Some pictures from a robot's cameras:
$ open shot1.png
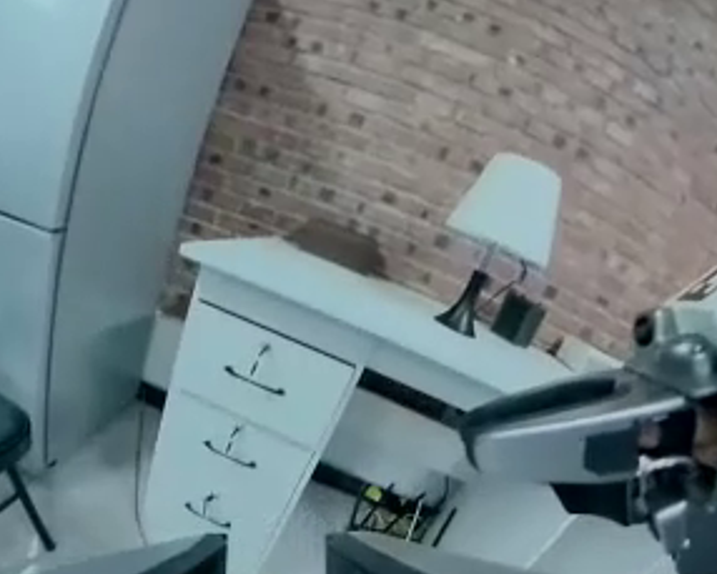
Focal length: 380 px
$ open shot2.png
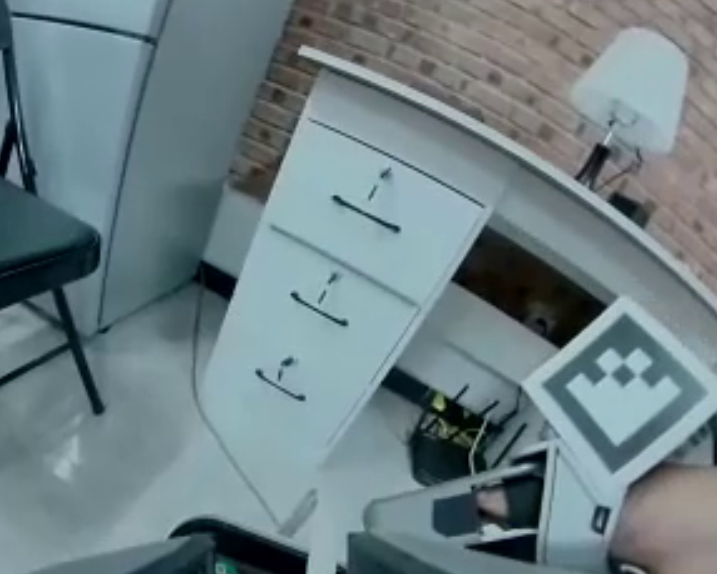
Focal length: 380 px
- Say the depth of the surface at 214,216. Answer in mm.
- It's roughly 1177 mm from the lens.
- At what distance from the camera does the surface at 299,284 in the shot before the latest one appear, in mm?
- I'd say 640 mm.
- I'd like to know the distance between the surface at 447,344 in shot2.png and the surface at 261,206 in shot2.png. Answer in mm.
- 720 mm or so.
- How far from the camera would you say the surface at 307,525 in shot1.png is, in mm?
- 998 mm from the camera.
